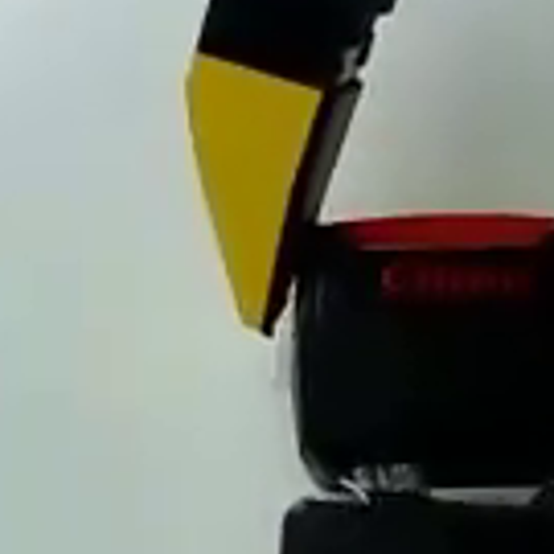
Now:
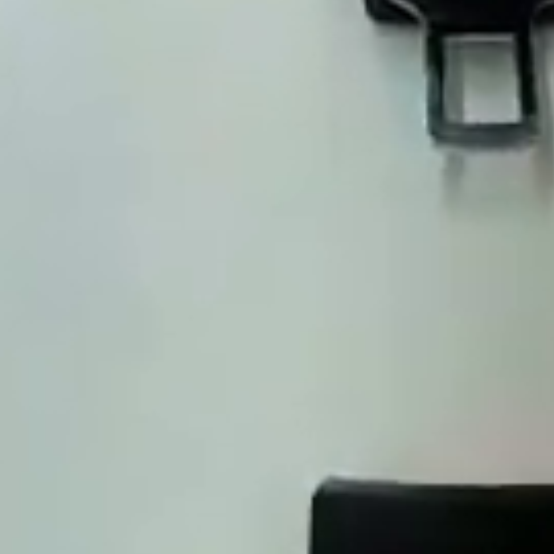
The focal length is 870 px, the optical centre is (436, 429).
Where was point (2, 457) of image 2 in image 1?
out of view
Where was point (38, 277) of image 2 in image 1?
[48, 304]
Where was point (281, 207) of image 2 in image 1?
hidden
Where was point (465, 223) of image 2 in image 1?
hidden
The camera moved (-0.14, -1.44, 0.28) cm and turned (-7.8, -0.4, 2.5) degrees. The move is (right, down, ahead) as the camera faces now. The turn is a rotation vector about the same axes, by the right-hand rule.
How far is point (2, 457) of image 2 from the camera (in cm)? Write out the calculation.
Match in image 1: out of view, so can't triangulate
Depth by eye ≈ 14.9 cm
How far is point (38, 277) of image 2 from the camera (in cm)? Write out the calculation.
Match in image 1: (48, 304)
Lens distortion: too large to triangulate
Depth by eye ≈ 16.0 cm
